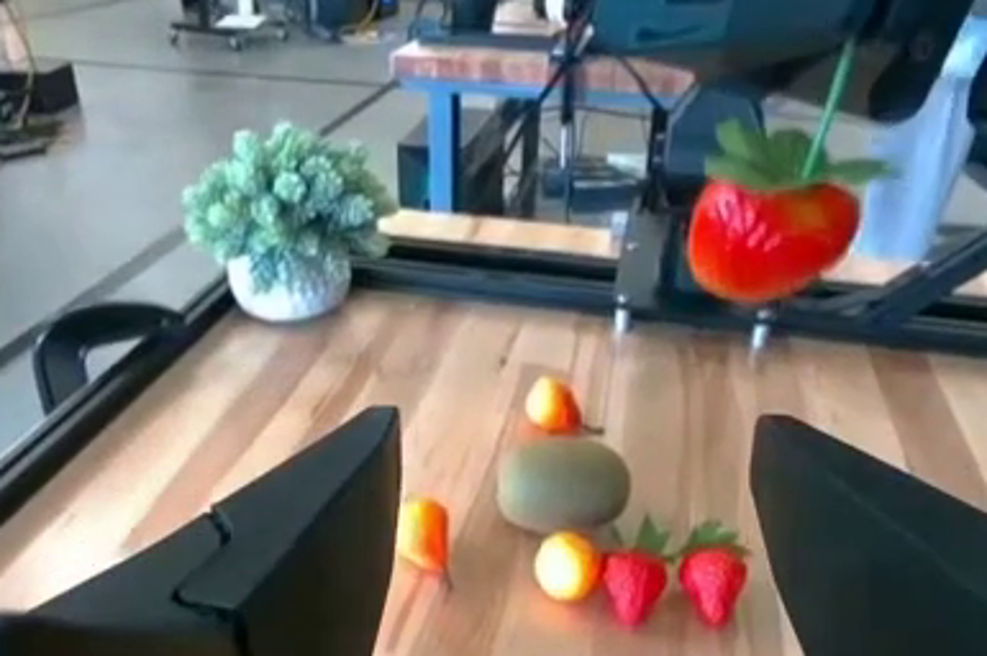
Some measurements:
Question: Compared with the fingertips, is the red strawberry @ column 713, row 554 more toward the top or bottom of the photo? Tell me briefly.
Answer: The red strawberry @ column 713, row 554 is closer to the bottom edge than the fingertips.

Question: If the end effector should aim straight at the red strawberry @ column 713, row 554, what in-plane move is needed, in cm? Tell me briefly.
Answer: About 9.2 cm right and 19.3 cm down.

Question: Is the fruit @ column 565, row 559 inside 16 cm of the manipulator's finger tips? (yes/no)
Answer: no

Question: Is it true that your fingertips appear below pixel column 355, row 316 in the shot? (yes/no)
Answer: Yes.

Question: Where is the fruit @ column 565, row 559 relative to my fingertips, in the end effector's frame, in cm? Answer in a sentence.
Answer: It's 1.8 cm right, 19.4 cm down and 24.5 cm forward in the gripper's frame.

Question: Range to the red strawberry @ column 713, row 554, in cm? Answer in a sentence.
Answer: The camera is 40.8 cm from the red strawberry @ column 713, row 554.

